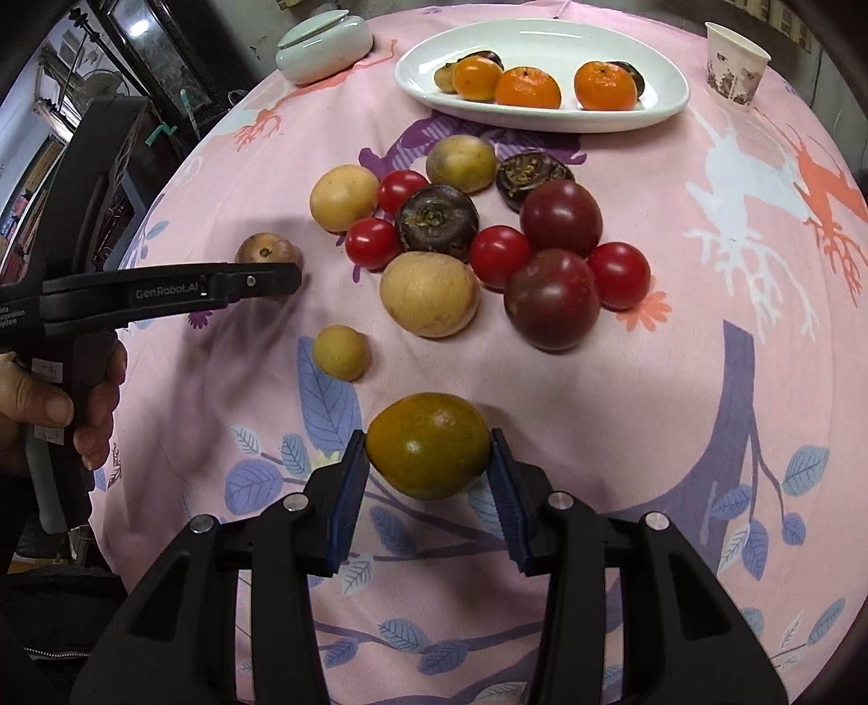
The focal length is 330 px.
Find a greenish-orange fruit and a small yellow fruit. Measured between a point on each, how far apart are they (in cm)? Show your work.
Greenish-orange fruit: at (428, 445), depth ≈ 9.7 cm
Small yellow fruit: at (340, 352), depth ≈ 14.7 cm
Difference in the image plane ≈ 4.9 cm
Depth difference = 14.7 − 9.7 = 5.0 cm
Total distance = √(difference in the image plane² + depth difference²) = √(4.9² + 5.0²) = 7.0 cm
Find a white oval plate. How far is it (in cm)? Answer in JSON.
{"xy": [542, 117], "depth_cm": 15.0}
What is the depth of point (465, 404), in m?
0.109
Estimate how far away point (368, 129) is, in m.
0.228
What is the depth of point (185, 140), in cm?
102.5
